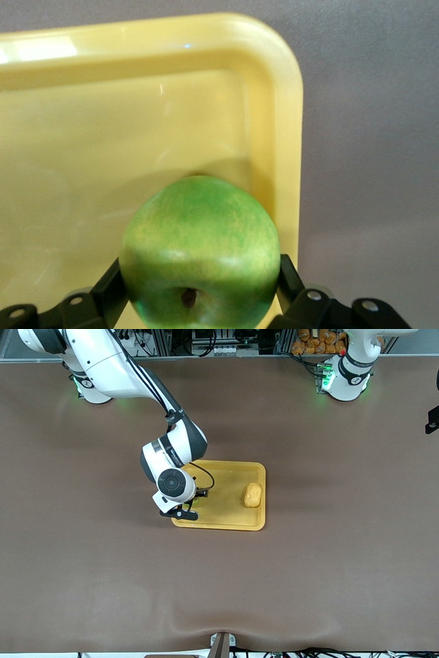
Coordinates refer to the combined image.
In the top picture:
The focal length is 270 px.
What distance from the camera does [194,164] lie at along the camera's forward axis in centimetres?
16.2

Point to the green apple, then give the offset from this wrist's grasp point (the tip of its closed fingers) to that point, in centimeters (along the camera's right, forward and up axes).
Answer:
(200, 250), offset (0.3, -5.5, 2.5)

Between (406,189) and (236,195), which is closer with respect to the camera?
(236,195)

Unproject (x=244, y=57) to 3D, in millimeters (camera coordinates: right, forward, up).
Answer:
(11, 119, 49)

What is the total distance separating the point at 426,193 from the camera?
186mm

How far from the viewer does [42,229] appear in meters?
0.176

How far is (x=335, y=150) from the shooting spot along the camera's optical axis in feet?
0.553

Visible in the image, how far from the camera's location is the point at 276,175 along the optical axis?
0.137m

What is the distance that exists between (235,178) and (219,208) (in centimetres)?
4.9

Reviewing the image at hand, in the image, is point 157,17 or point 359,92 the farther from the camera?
point 359,92

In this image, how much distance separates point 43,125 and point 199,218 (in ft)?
0.350

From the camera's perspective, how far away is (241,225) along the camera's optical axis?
4.63 inches

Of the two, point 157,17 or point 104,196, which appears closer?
point 157,17

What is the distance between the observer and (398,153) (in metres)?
0.172

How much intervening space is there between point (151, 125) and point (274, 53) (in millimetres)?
77

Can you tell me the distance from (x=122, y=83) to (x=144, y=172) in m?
0.054

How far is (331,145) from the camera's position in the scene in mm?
167

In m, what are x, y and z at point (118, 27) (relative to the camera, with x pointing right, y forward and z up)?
(-0.043, 0.109, 0.057)
